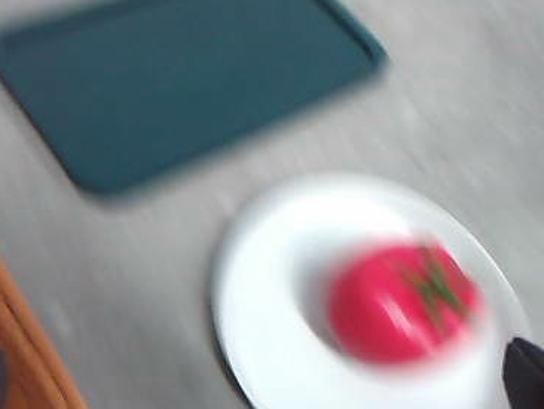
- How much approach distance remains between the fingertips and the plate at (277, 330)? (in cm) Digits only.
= 23.4
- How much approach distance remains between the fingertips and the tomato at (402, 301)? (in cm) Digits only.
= 20.8
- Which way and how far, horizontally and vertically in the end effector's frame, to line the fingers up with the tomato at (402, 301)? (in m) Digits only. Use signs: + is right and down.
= (0.075, 0.104)
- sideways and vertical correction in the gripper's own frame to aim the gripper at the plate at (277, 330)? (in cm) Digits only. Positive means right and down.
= (1.0, 13.8)
